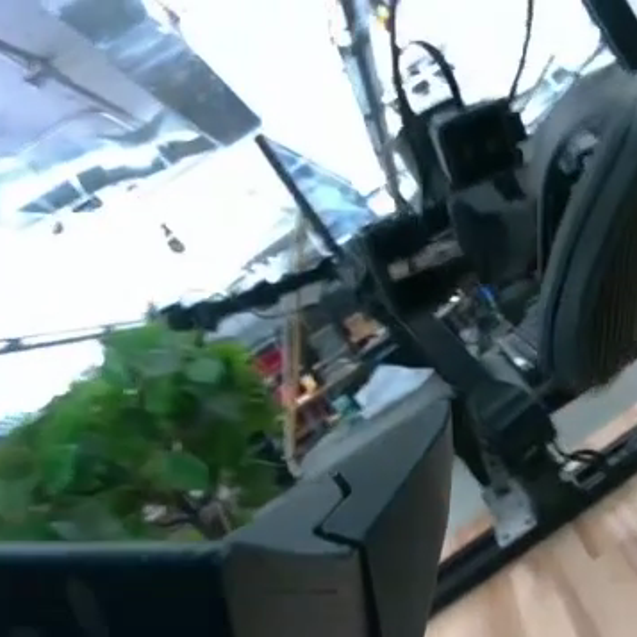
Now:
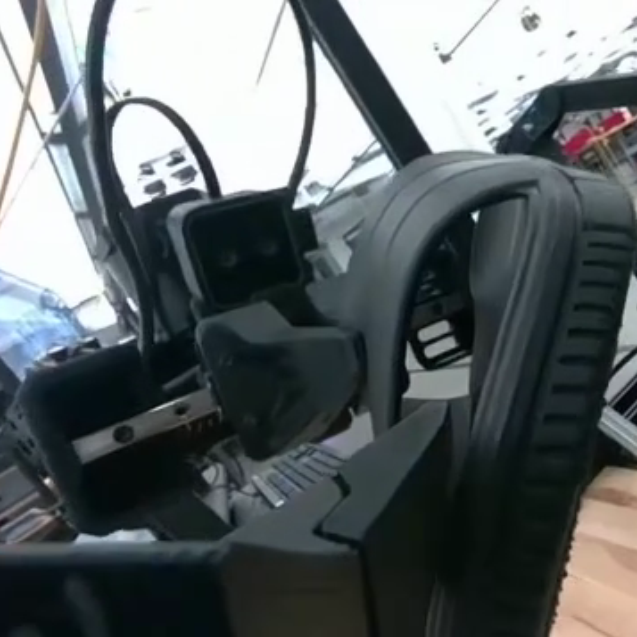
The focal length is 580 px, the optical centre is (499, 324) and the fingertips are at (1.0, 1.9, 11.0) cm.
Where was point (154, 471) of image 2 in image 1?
[428, 289]
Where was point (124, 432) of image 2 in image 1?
[413, 265]
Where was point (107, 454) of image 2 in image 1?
[405, 277]
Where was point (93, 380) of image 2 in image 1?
[394, 230]
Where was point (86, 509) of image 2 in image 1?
[397, 304]
